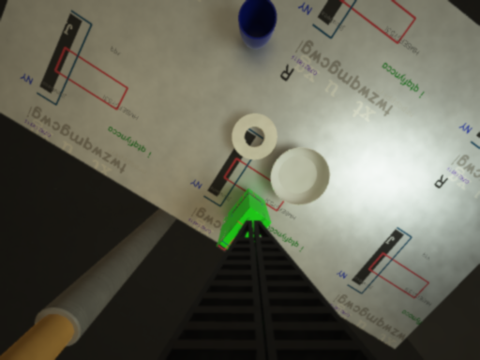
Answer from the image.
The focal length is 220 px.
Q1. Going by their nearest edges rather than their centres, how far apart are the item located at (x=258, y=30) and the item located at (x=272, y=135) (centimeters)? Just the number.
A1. 8.9

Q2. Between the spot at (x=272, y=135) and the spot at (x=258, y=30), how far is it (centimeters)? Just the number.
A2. 15.5

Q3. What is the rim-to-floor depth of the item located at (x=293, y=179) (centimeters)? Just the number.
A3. 1.9

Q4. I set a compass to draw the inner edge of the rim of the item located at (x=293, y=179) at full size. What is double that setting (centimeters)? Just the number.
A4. 9.1

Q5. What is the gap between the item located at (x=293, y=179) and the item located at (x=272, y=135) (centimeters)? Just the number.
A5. 1.4

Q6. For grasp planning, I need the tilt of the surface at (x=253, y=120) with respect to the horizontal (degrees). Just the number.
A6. 0

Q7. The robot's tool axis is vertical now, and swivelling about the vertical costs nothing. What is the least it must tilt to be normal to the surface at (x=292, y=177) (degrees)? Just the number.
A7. 0

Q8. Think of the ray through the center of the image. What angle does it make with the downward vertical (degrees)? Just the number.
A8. 12

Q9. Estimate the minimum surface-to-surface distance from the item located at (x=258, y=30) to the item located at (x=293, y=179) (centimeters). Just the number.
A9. 15.1

